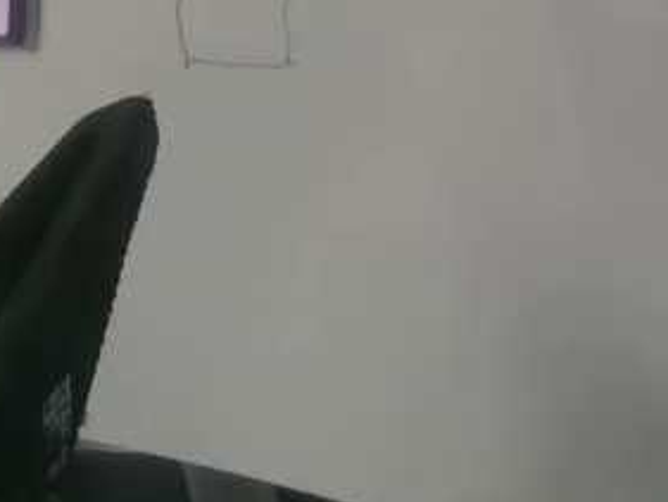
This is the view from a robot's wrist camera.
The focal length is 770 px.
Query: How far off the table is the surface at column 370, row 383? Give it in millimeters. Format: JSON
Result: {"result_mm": 0}
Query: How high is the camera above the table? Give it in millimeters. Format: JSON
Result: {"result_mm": 332}
